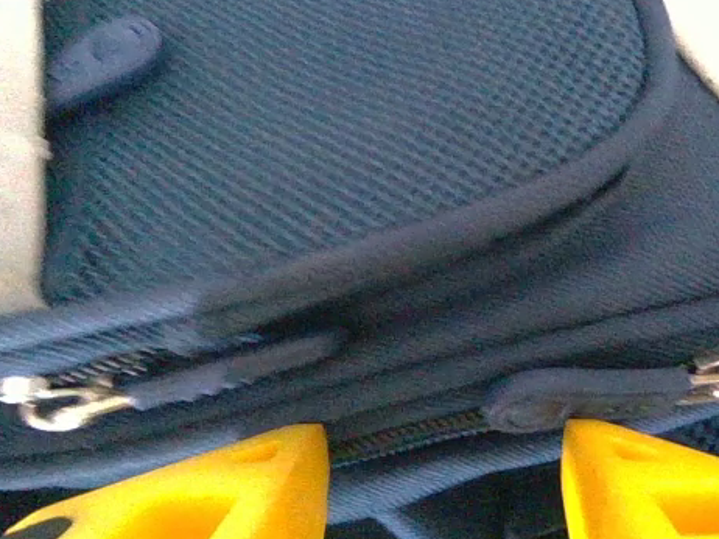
Camera distance of the zipper slider at (64,408)? Answer in a sentence.
I'd estimate 8.1 centimeters.
how much sideways and how much vertical for the gripper to target the zipper slider at (64,408)
Answer in a sentence.
5.1 centimeters left and 1.4 centimeters up should do it.
